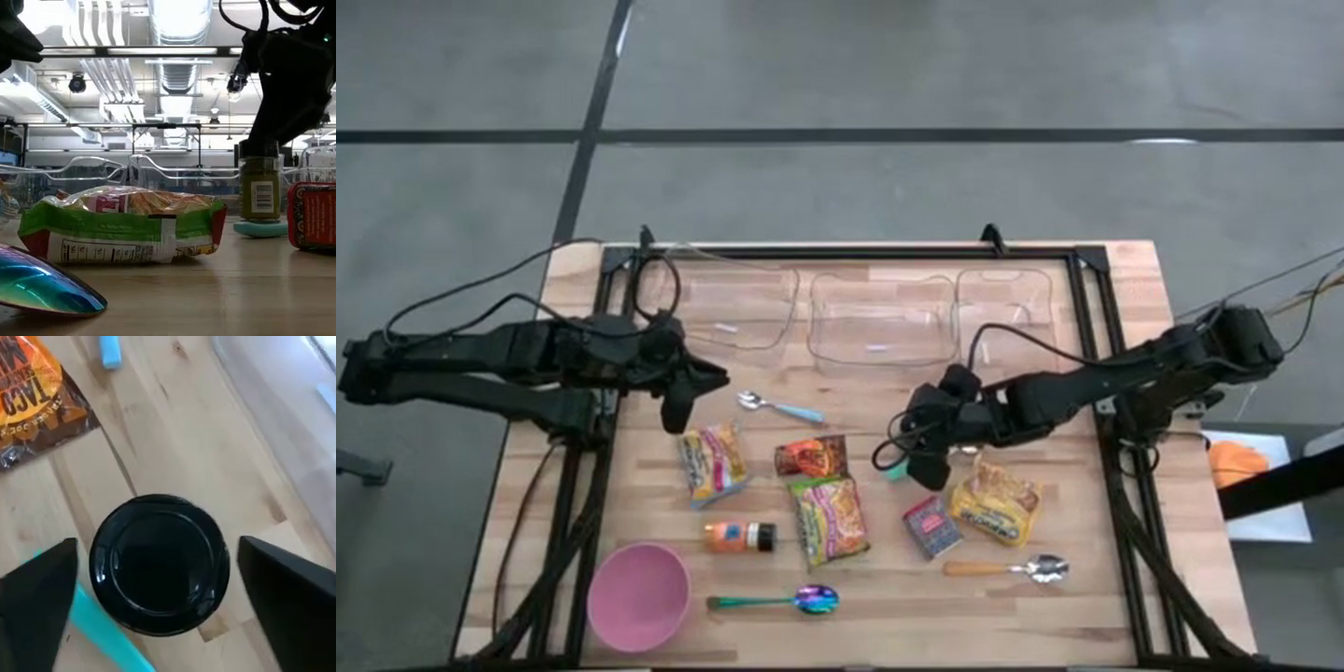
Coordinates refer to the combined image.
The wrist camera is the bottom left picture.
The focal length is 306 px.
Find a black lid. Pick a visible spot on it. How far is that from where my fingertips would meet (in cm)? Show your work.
Where the fingertips would meet: pixel (166, 554), depth ≈ 10.9 cm
Black lid: pixel (160, 563), depth ≈ 9.4 cm
Forward = object depth - fingertip depth = 9.4 - 10.9 = -1.5 cm
Right of the fingertips ≈ -0.3 cm
Down from the fingertips ≈ 0.0 cm
Distance = sqrt(forward^2 + right^2 + down^2) = sqrt((-1.5)^2 + (-0.3)^2 + 0.0^2) = 1.5 cm
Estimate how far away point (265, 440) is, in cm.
22.0
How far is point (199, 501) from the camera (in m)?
0.208
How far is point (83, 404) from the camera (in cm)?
22.5
